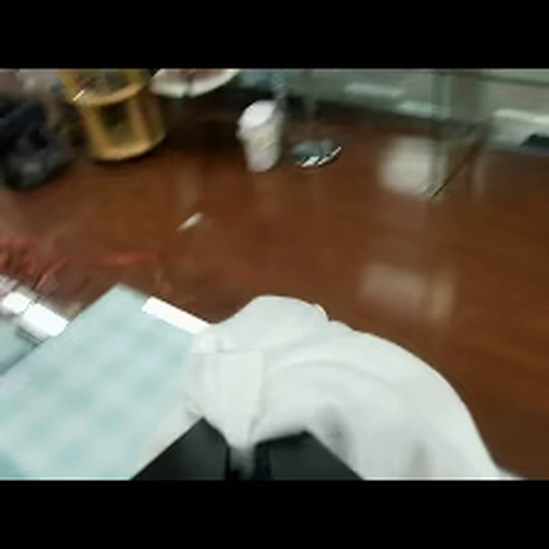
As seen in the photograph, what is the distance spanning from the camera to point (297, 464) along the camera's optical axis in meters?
0.139

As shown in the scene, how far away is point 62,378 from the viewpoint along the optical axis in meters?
0.878

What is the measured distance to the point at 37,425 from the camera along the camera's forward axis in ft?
2.690

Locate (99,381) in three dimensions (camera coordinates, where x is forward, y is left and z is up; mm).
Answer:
(862, 213, -117)

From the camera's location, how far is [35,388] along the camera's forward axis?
0.872 meters

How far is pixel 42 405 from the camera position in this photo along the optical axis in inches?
33.27

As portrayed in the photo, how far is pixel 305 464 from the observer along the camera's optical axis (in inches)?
5.46

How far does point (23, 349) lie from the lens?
955mm

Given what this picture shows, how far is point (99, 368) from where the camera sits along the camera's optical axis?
34.62 inches

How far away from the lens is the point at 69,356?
90.9 centimetres
